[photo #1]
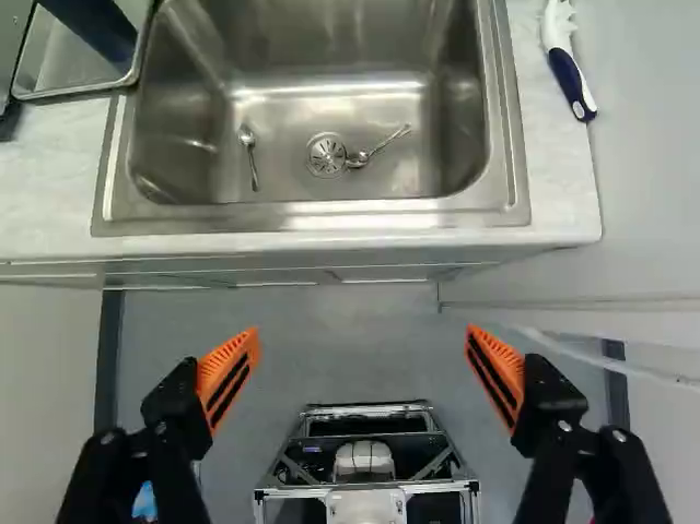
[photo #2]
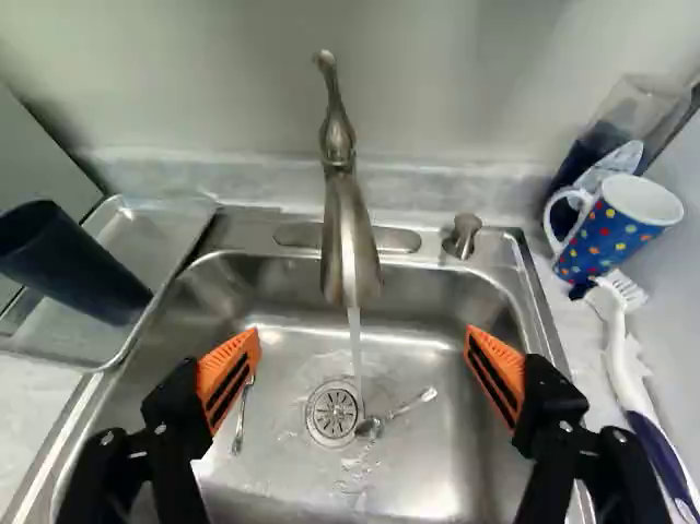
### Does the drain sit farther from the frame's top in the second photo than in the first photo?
yes

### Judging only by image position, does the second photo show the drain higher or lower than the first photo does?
lower

